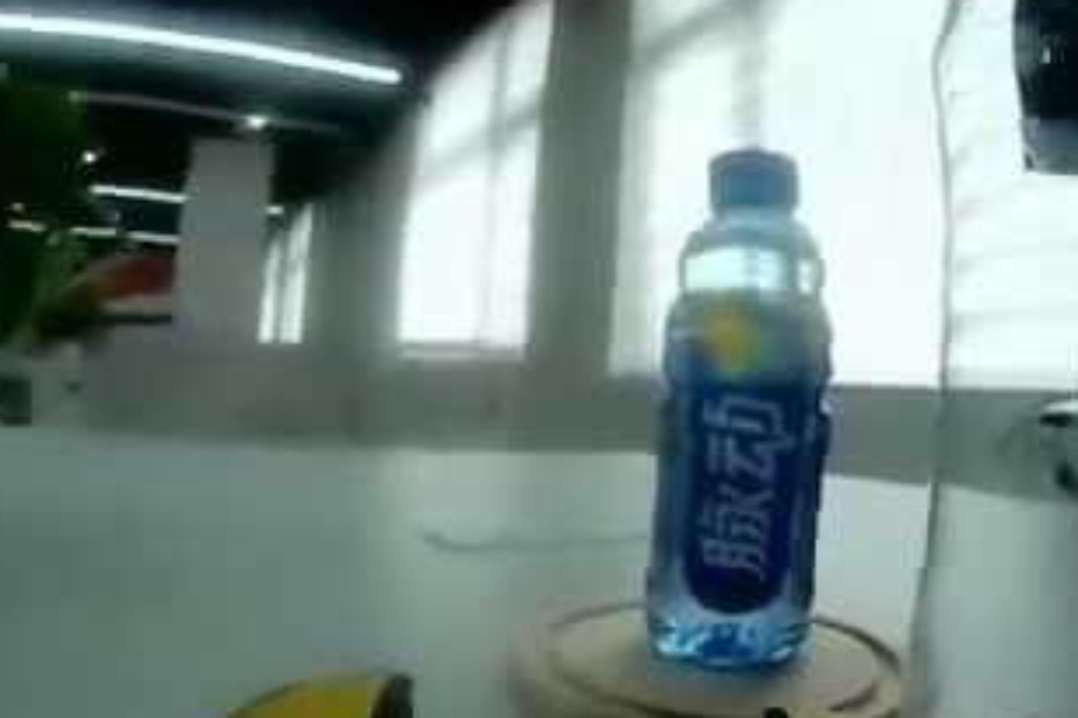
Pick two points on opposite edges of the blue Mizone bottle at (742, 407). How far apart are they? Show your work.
Actual size ≈ 6.8 cm
Endpoints: (658, 402), (829, 414)
Apparent size = √((829 - 658)² + (414 - 402)²) = 171 px
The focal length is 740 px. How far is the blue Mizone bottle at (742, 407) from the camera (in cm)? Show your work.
Distance from the camera = focal length · actual size / apparent size = 740 · 6.8 / 171 = 29.4 cm
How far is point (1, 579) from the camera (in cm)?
28.4
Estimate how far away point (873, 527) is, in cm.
71.7
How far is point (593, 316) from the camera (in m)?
2.82
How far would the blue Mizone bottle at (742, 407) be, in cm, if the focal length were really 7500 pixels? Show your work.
Distance from the camera = focal length · actual size / apparent size = 7500 · 6.8 / 171 = 298.2 cm
